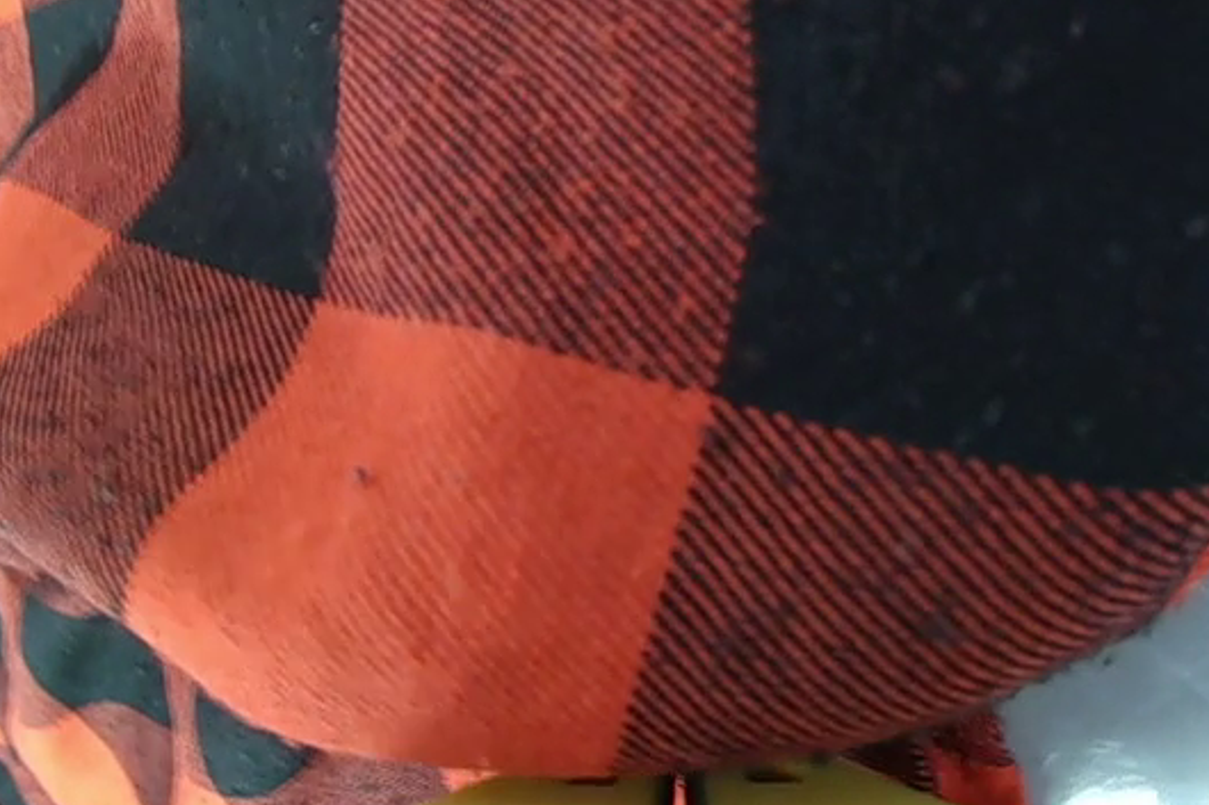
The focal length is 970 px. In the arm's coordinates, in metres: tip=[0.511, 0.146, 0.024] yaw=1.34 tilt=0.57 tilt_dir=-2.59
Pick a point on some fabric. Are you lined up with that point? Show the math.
Fabric: at (532, 169)
Where the gripper would land: (737, 699)
Error right in the image ≈ -0.001 m
Error up in the image ≈ 0.057 m
Image right, in the arm's axes = (cos(yaw), sin(yaw)) = (cos(1.34), sin(1.34)) = (0.229, 0.973)
Image up, in the arm's axes = (-sin(yaw), cos(yaw)) = (-0.973, 0.229)
Move = error right × image right + error up × image up = -0.001 × (0.229, 0.973) + 0.057 × (-0.973, 0.229) = (-0.056, 0.012) m
New position = tip + move = (0.511, 0.146) + (-0.056, 0.012) = (0.455, 0.158) m
Length of the move = √((-0.056)² + 0.012²) = 0.057 m
Lined up (within 0.02 m)? 0.057 ≥ 0.02, so no
